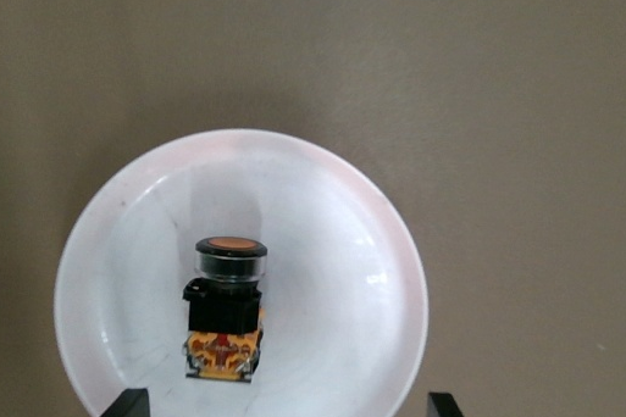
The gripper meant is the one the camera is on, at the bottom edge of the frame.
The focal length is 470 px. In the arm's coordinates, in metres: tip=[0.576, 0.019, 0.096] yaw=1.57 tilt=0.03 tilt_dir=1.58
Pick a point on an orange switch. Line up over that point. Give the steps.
Orange switch: pixel (226, 305)
Where the gripper would land: (296, 326)
Offset right in the picture ≈ -0.032 m
Offset up in the picture ≈ 0.019 m
Picture right, in the arm's axes = (cos(yaw), sin(yaw)) = (cos(1.57), sin(1.57)) = (0.001, 1.000)
Picture up, in the arm's axes = (-sin(yaw), cos(yaw)) = (-1.000, 0.001)
Move = offset right * picture right + offset up * picture up = -0.032 * (0.001, 1.000) + 0.019 * (-1.000, 0.001) = (-0.019, -0.032) m
Target = tip + move = (0.576, 0.019) + (-0.019, -0.032) = (0.557, -0.013) m
Distance to move = sqrt((-0.019)^2 + (-0.032)^2) = 0.037 m
Lined up to begin with (within 0.02 m)? 0.037 >= 0.02, so no
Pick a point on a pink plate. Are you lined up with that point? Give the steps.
Pink plate: pixel (339, 305)
Where the gripper would land: (296, 326)
Offset right in the picture ≈ 0.023 m
Offset up in the picture ≈ 0.012 m
Picture right, in the arm's axes = (cos(yaw), sin(yaw)) = (cos(1.57), sin(1.57)) = (0.001, 1.000)
Picture up, in the arm's axes = (-sin(yaw), cos(yaw)) = (-1.000, 0.001)
Move = offset right * picture right + offset up * picture up = 0.023 * (0.001, 1.000) + 0.012 * (-1.000, 0.001) = (-0.012, 0.023) m
Target = tip + move = (0.576, 0.019) + (-0.012, 0.023) = (0.564, 0.042) m
Distance to move = sqrt((-0.012)^2 + 0.023^2) = 0.026 m
Lined up (within 0.02 m)? 0.026 >= 0.02, so no
